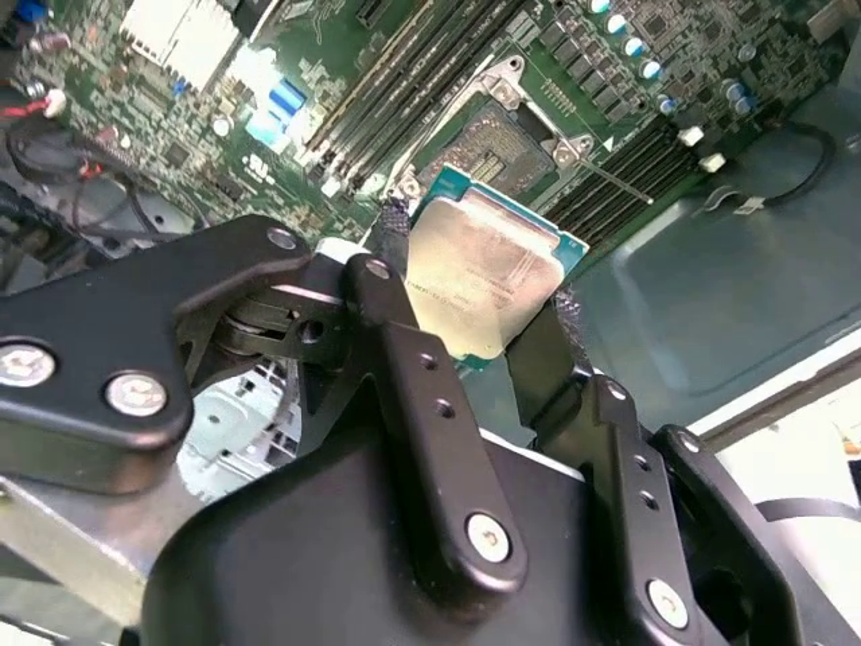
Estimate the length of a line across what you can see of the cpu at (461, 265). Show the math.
Actual span ≈ 4.2 cm
Edges: (409, 234), (538, 312)
Span in the image = √((538 - 409)² + (312 - 234)²) = 151 px
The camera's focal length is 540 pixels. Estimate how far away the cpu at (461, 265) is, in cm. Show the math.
Depth = focal length · actual span / span in the image = 540 · 4.2 / 151 = 15.0 cm
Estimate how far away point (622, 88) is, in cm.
26.7
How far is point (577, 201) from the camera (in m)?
0.299
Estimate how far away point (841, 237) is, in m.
0.207
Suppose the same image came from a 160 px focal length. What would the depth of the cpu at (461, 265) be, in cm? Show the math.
Depth = focal length · actual span / span in the image = 160 · 4.2 / 151 = 4.5 cm
